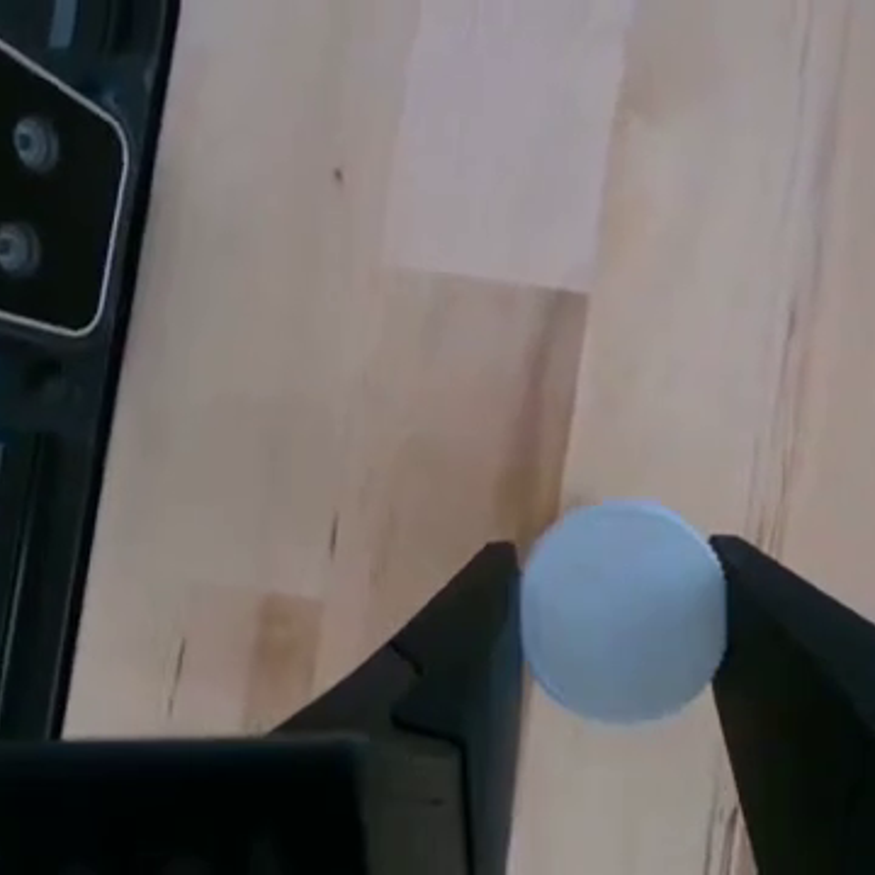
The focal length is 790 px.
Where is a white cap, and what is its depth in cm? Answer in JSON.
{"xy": [625, 574], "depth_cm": 9.4}
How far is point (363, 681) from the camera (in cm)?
6.7
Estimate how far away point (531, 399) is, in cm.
15.6
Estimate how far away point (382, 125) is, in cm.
16.1
